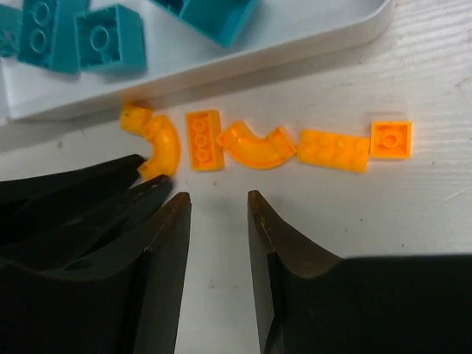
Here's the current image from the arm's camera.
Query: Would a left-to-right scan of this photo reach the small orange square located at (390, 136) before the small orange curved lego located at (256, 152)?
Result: no
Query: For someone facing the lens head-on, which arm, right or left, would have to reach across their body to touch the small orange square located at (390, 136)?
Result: right
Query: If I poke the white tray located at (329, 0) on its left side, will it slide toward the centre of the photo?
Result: no
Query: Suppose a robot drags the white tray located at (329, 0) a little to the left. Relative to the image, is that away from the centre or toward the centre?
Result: toward the centre
